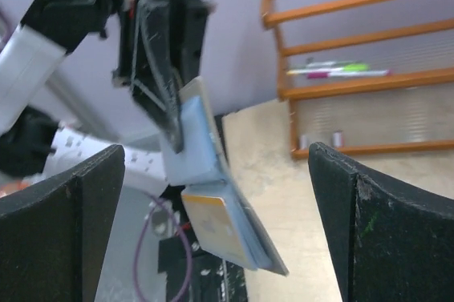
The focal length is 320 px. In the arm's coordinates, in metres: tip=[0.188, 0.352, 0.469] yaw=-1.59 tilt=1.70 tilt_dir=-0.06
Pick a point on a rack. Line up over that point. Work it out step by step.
Rack: pixel (272, 19)
Spot straight below the gripper: (269, 246)
Offset right in the image ≈ 0.044 m
Offset up in the image ≈ 0.379 m
Image right, in the arm's axes = (cos(yaw), sin(yaw)) = (cos(-1.59), sin(-1.59)) = (-0.019, -1.000)
Image up, in the arm's axes = (-sin(yaw), cos(yaw)) = (1.000, -0.019)
Move = offset right · image right + offset up · image up = 0.044 · (-0.019, -1.000) + 0.379 · (1.000, -0.019) = (0.378, -0.051) m
Goal = tip + move = (0.188, 0.352) + (0.378, -0.051) = (0.566, 0.301) m
Distance to move = √(0.378² + (-0.051)²) = 0.381 m
Lined up already (within 0.02 m)? 0.381 ≥ 0.02, so no
